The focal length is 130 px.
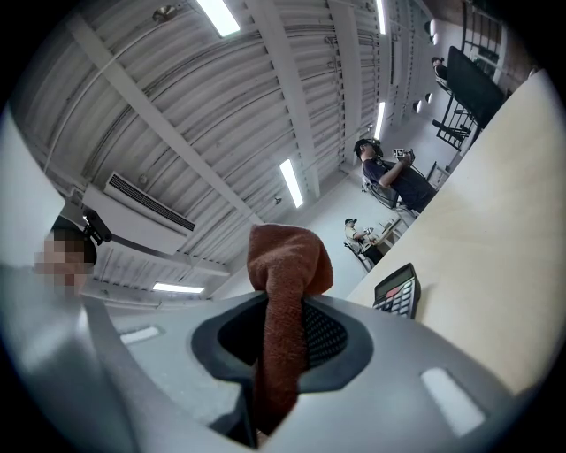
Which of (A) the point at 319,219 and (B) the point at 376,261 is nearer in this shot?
(B) the point at 376,261

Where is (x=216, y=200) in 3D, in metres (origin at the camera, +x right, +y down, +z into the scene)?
(-1.278, -0.505, 2.322)

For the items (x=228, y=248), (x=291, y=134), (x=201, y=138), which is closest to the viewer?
(x=201, y=138)

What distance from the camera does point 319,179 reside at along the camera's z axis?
12.725 ft

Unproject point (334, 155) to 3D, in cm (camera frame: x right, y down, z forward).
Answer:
(147.7, -211.5, 350.7)

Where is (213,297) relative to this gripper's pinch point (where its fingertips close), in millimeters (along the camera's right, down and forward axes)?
(-2277, 2222, 3616)

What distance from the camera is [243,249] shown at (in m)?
3.975

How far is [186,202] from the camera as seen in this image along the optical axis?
195.4cm

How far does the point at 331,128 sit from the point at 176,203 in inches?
143.91

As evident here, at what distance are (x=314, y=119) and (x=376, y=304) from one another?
3.211 meters

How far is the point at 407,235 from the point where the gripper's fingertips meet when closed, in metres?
0.832

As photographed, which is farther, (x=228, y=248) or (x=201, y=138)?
(x=228, y=248)

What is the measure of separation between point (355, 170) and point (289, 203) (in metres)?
2.356

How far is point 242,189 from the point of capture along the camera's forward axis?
252.2 centimetres

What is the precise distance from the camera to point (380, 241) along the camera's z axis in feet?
7.109

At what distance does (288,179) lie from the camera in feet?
7.182

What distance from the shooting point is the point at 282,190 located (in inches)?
127.91

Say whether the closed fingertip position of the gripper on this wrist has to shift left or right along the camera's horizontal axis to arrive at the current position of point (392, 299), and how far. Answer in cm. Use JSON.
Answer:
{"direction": "right", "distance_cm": 21.7}

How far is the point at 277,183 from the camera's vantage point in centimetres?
298.0

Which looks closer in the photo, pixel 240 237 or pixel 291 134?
pixel 291 134

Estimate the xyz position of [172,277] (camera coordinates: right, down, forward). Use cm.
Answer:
(-285.1, 127.3, 267.8)

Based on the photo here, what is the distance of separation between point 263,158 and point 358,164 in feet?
10.697

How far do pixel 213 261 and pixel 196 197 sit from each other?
207.3cm

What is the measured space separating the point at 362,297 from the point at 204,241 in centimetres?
312.3

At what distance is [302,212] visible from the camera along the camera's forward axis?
152.89 inches

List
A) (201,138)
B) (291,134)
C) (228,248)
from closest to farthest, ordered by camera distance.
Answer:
(201,138), (291,134), (228,248)

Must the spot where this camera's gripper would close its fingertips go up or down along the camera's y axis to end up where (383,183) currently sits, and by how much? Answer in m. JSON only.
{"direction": "up", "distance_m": 0.438}
